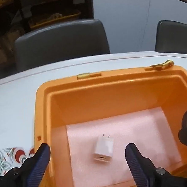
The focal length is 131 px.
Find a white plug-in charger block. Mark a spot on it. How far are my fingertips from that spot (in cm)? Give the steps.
Where the fingertips would meet: pixel (87, 145), depth ≈ 13.1 cm
White plug-in charger block: pixel (102, 149), depth ≈ 25.1 cm
Forward = object depth − fingertip depth = 25.1 − 13.1 = 12.0 cm
Right of the fingertips ≈ 3.0 cm
Down from the fingertips ≈ 4.0 cm
Distance = √(forward² + right² + down²) = √(12.0² + 3.0² + 4.0²) = 13.0 cm
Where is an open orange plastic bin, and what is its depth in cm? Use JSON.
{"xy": [45, 103], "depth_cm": 19.2}
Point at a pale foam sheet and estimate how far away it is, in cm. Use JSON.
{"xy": [142, 129], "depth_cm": 29.3}
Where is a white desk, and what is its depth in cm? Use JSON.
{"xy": [4, 103], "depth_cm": 38.1}
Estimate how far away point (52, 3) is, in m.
0.79
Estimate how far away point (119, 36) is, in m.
0.78
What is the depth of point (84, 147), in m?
0.28
